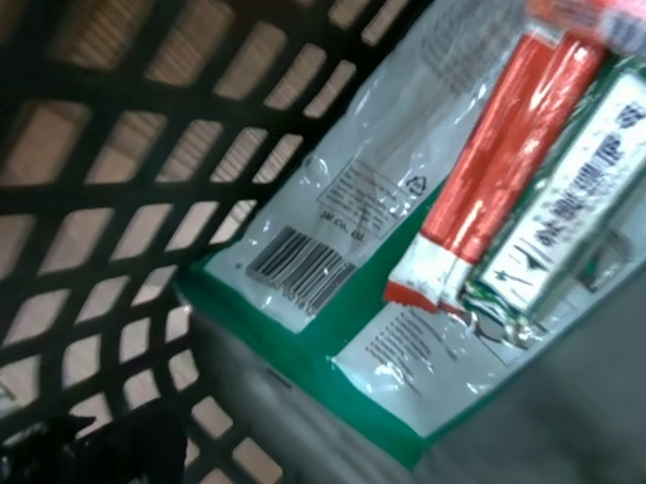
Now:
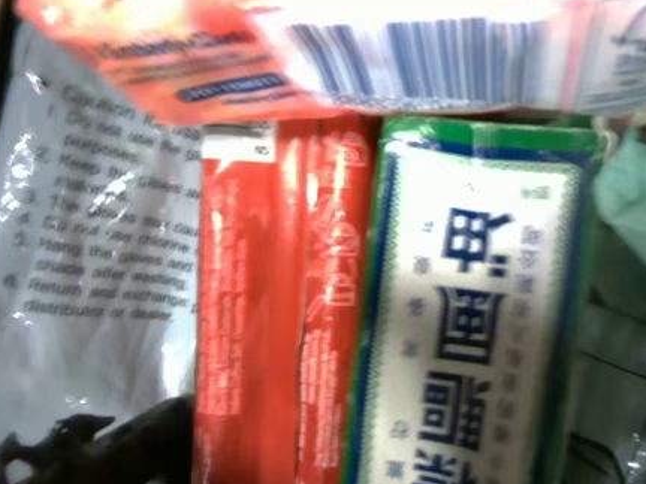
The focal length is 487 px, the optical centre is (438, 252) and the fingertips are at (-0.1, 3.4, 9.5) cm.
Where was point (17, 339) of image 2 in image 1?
[412, 69]
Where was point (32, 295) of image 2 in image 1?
[426, 52]
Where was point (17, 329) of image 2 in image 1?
[414, 64]
